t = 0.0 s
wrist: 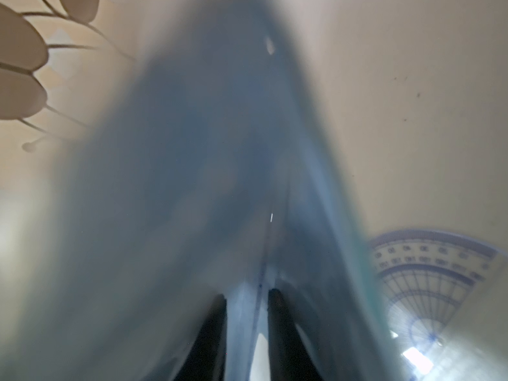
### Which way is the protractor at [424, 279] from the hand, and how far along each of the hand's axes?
right: 3.1 in; up: 0.4 in; forward: 0.2 in

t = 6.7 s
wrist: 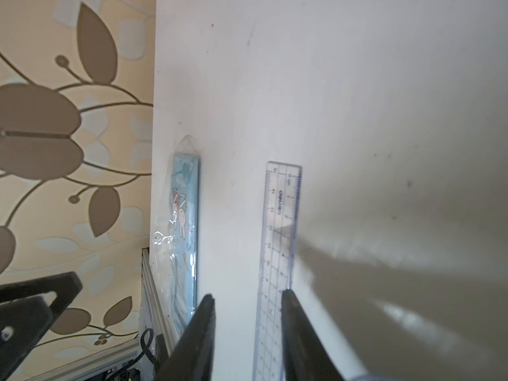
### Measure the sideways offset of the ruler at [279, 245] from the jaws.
right: 0.8 in

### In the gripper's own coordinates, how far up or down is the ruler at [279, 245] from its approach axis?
up: 0.2 in

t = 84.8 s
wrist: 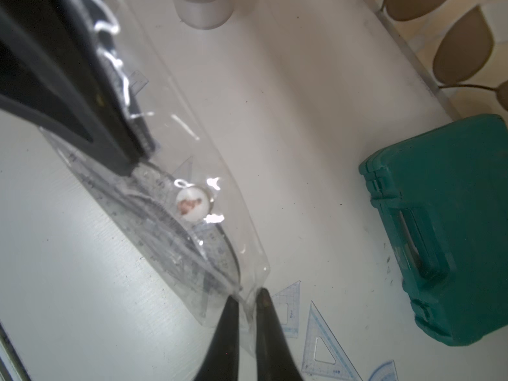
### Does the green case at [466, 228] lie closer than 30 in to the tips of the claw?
yes

